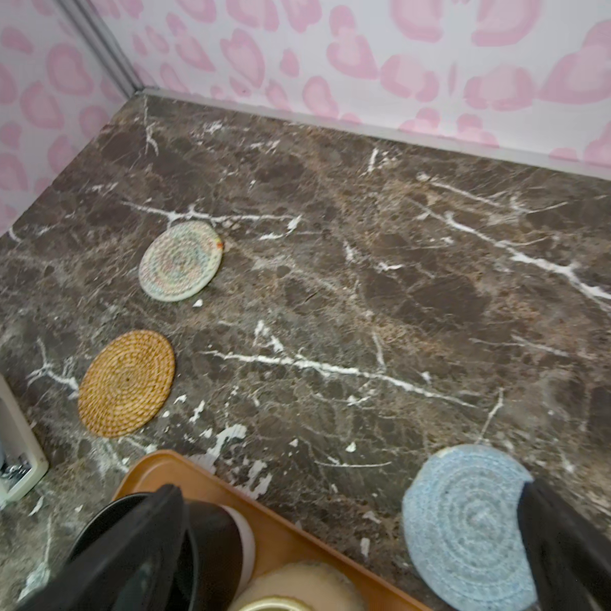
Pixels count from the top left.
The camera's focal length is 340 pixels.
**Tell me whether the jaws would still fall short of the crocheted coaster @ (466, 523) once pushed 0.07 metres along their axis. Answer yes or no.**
yes

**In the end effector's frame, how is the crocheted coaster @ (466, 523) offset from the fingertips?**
9.0 centimetres to the right, 16.5 centimetres down, 9.9 centimetres forward

